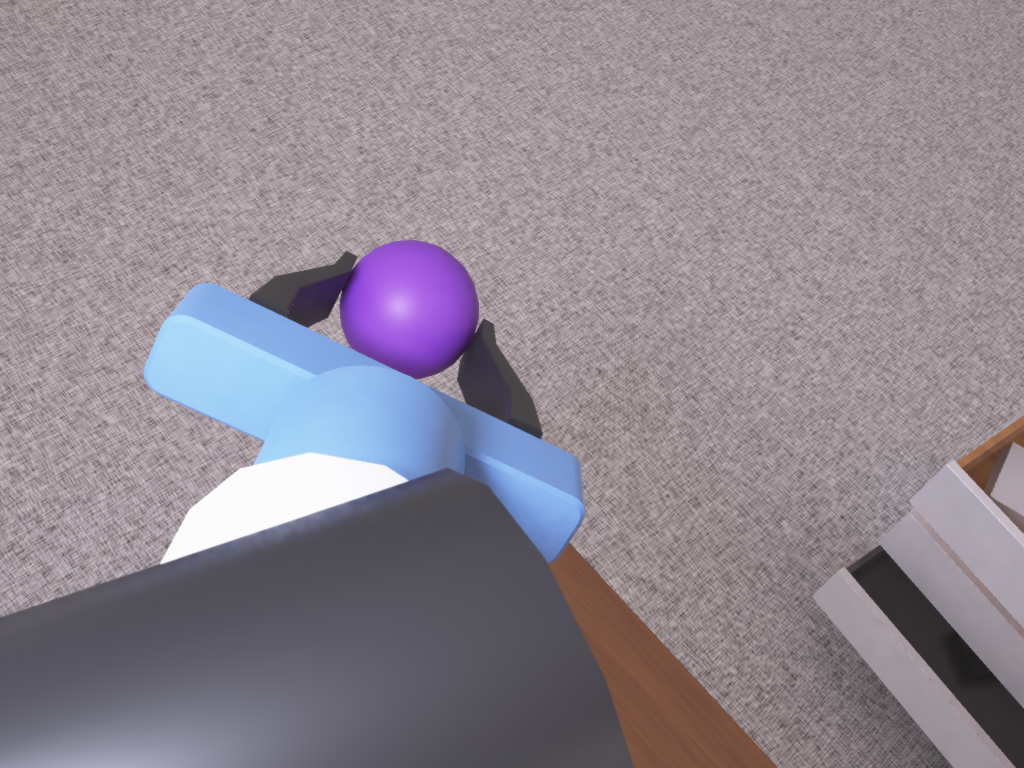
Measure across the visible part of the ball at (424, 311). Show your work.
Actual size: about 5.4 cm
Opposite edges: (349, 276), (473, 335)
Apparent size = sqrt((473 - 349)^2 + (335 - 276)^2) = 137 px
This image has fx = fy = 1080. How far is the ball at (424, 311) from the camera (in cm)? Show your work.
Distance from the camera = focal length * actual size / apparent size = 1080 * 5.4 / 137 = 42.6 cm
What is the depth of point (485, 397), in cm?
40.7
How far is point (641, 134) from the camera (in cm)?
201.2
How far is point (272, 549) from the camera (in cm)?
19.7
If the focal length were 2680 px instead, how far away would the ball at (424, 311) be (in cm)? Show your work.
Distance from the camera = focal length * actual size / apparent size = 2680 * 5.4 / 137 = 105.6 cm
